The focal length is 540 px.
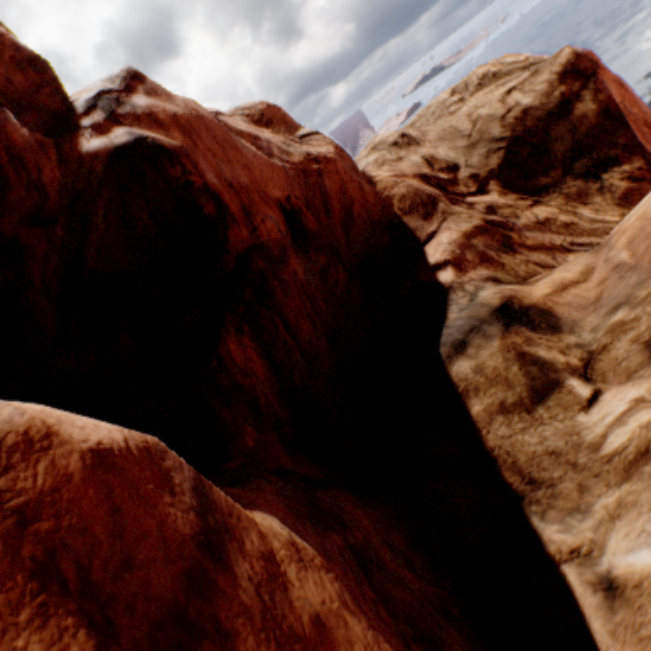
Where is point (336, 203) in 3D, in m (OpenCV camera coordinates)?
(0.20, -2.52, 10.90)

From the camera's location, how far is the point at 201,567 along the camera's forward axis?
3.34m

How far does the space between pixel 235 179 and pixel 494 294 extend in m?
4.61

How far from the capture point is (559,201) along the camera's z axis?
12951 mm

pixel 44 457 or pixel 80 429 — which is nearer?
pixel 44 457

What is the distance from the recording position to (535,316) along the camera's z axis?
8.03m

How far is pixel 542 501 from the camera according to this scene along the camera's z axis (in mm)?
6093

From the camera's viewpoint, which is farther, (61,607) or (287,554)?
(287,554)

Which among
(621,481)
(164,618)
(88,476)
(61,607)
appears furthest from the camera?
(621,481)

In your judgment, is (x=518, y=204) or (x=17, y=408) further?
(x=518, y=204)

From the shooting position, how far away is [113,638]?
2.65 metres

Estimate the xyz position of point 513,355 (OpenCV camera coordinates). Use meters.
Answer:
(2.48, 0.37, 7.37)

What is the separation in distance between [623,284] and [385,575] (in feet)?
16.5

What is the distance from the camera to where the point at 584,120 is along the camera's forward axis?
43.5ft

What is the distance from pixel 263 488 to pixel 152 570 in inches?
84.7

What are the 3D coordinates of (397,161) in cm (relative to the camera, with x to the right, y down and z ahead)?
(201, -472, 1527)

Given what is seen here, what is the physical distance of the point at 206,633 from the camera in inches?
120

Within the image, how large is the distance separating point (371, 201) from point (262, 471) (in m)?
8.00

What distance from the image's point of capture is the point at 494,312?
8305 millimetres

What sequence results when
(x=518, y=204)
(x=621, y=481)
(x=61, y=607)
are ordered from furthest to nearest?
(x=518, y=204)
(x=621, y=481)
(x=61, y=607)

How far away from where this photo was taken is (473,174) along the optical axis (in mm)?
14156

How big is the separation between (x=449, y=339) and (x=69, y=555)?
661 centimetres

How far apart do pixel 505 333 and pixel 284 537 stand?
16.0 feet
